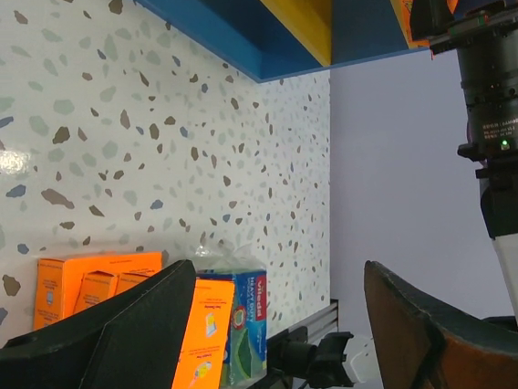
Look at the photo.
I need to know whether the orange pack near x=197, y=374 is less than 6.1 inches from the hand's fingertips.
=> nope
